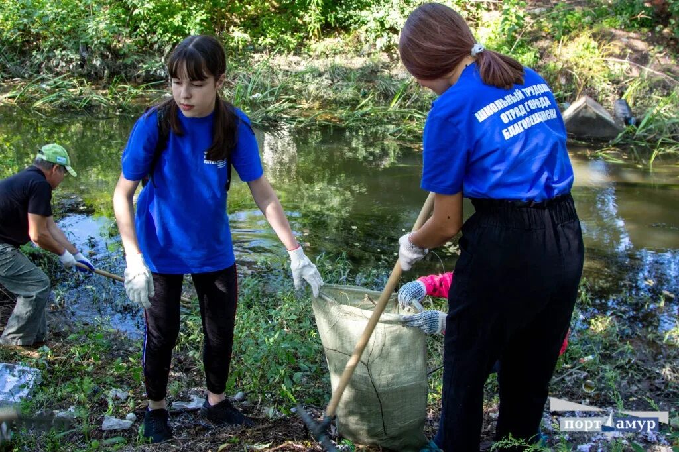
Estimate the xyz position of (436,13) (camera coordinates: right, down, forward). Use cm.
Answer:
(31, -68, 207)

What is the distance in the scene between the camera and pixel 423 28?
6.76ft

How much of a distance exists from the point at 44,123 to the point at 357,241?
5835mm

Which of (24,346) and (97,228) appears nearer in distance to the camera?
(24,346)

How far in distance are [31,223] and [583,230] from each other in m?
4.61

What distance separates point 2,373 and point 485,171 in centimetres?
247

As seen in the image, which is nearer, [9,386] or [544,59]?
[9,386]

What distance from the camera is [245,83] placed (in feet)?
34.0

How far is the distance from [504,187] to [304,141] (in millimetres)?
7094

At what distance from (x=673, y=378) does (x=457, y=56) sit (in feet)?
7.97

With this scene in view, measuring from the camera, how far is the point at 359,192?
7.03m

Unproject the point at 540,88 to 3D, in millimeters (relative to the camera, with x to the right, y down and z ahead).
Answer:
(660, -451, 2133)

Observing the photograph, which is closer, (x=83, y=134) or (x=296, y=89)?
(x=83, y=134)

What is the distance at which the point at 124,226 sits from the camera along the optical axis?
2539 millimetres

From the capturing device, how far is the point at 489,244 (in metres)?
2.10

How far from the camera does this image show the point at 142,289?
2.51 m

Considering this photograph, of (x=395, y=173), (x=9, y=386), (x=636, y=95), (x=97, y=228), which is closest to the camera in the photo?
(x=9, y=386)

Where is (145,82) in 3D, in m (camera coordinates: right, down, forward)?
(-3.41, -2.53, 11.44)

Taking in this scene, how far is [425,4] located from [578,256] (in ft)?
3.23

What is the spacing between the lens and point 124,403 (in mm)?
3121

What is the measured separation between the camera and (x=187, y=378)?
345 centimetres

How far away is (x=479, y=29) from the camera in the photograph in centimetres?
1143

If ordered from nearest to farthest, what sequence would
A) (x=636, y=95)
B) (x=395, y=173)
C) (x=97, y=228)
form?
(x=97, y=228), (x=395, y=173), (x=636, y=95)
